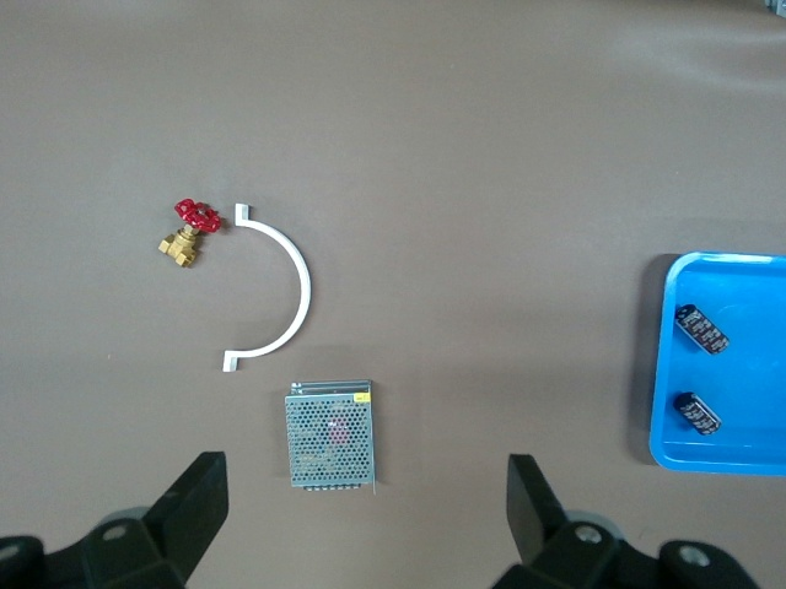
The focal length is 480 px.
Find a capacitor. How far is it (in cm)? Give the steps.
Pixel: (703, 329)
Edges: (678, 308), (722, 350)
Span in the image = √((722 − 678)² + (350 − 308)²) = 61 px
Physical span ≈ 6.9 cm
Depth = focal length × physical span ÷ span in the image = 480 × 6.9 ÷ 61 = 54.3 cm
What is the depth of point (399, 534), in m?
0.60
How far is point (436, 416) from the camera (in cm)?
59.1
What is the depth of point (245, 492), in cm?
59.7
